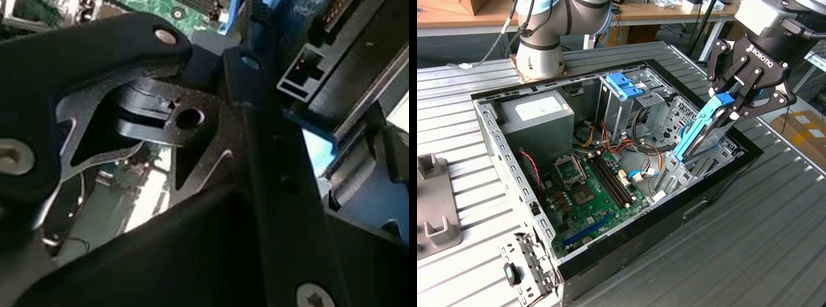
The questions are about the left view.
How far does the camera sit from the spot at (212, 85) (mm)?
approximately 112 millimeters
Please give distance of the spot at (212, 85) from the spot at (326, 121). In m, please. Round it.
approximately 0.04 meters
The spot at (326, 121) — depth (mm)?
approximately 131 millimeters
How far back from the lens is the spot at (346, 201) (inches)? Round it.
approximately 5 inches
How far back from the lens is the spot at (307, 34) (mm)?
approximately 123 millimeters
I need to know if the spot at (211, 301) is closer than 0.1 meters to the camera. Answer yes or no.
yes
